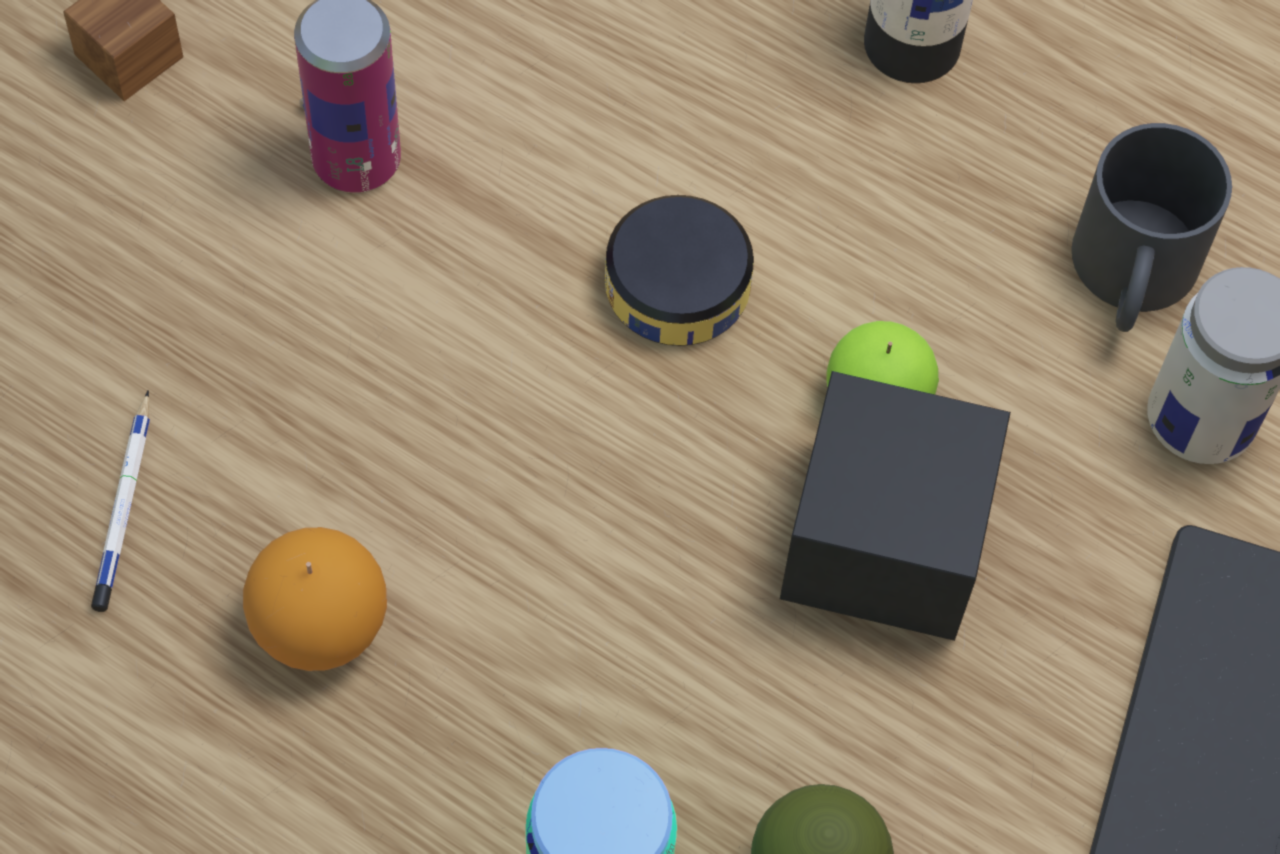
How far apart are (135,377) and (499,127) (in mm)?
266

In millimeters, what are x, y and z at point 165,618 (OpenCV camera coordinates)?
(-259, 104, 1501)

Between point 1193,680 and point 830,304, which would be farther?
point 830,304

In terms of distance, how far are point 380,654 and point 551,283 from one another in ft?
0.82

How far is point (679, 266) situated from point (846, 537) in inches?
8.46

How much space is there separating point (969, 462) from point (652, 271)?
0.739 ft

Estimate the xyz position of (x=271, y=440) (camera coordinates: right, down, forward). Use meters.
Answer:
(-0.208, 0.008, 1.551)

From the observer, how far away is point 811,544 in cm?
144.4

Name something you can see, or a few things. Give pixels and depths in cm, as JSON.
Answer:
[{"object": "mug", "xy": [1155, 198], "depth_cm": 162.9}, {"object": "jar", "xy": [1220, 368], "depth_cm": 146.9}]

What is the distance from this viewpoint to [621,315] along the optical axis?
1582 mm

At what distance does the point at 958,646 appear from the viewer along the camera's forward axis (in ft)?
4.95

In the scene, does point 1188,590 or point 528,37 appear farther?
point 528,37

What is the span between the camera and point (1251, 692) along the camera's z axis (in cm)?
148.7

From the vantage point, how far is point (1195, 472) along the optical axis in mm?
1560

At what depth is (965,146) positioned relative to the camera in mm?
1654

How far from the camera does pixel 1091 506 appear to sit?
154.8cm

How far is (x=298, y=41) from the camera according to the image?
4.971 ft

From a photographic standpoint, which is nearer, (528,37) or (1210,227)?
(1210,227)
